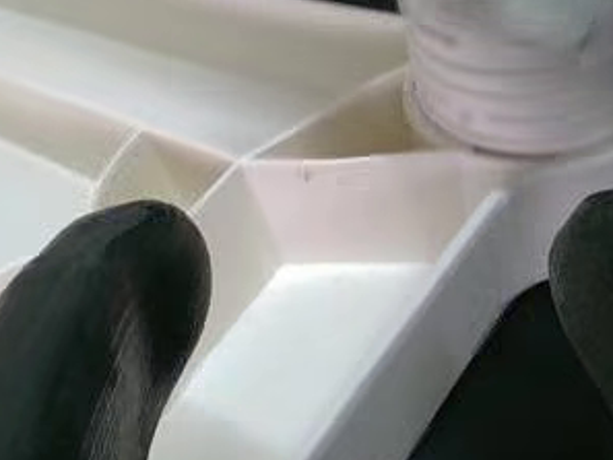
> How much distance separates the camera from pixel x=362, y=192? Use mm. Digits only.
157
> How far does pixel x=83, y=349 lie from the point of view of this shot? Use mm. Digits only.
69
> Looking at this photo, what's the depth of pixel x=122, y=395? Use mm. Digits only.
74
> How far back from the lens is pixel x=576, y=11? Use mm. Digits only.
123
> how far between pixel x=83, y=349 and pixel x=122, y=395
Use mm. Digits only.
7
> For this image, determine the depth of pixel x=100, y=15. Use mm. Digits only.
240
> What distance is pixel x=525, y=13 from the camera at? Use mm. Digits only.
125
